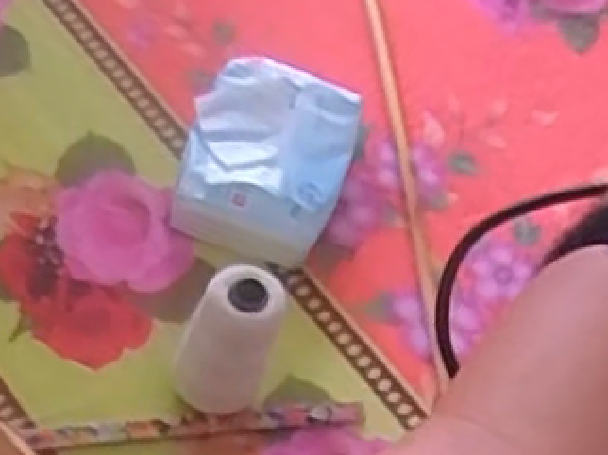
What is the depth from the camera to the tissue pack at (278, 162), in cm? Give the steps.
Edge pixels: (298, 68), (232, 258)
Physical size parallel to the image plane ≈ 14.2 cm
Size in pixels = √((298 − 232)² + (258 − 68)²) = 201 px
Focal length ≈ 1210 px
Distance = focal length × physical size ÷ size in pixels = 1210 × 14.2 ÷ 201 = 85.5 cm
